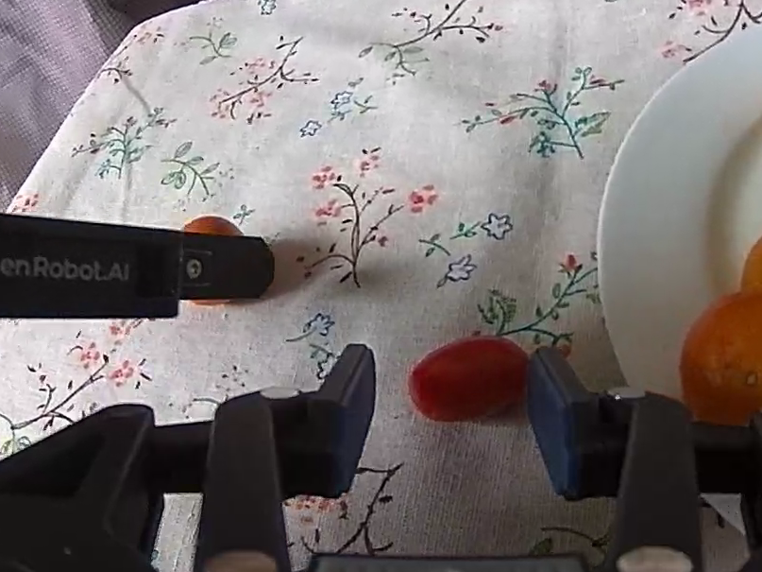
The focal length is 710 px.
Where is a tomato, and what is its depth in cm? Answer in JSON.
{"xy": [474, 378], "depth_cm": 17.0}
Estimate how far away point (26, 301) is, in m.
0.11
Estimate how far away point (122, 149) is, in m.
0.31
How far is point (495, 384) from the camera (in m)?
0.17
